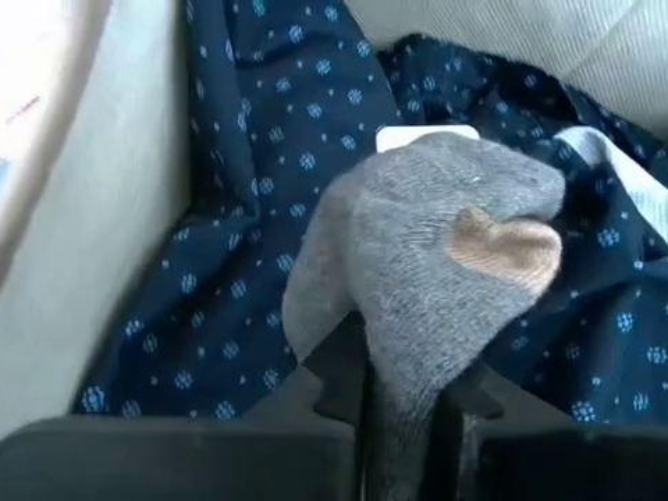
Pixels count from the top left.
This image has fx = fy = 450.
Q1. How far off is the navy dotted garment located at 238,166 from whoever took this picture in centimetres?
A1. 14 centimeters

Q2. Which of the surface at 471,227 and the surface at 455,411 is at the front, depth-wise?
A2. The surface at 455,411

Q3. Q: distance between the navy dotted garment located at 238,166 and the surface at 465,290 in centimetres?
A3. 9 centimeters

Q4. depth from camera for the surface at 465,290
I need it in centimetres.
A4. 8 centimeters

Q5. which is nearer, the surface at 614,124 or the surface at 388,219
A5. The surface at 388,219

Q6. Where along the depth axis is the surface at 418,48, counting from the camera in centimetres?
A6. 19 centimeters

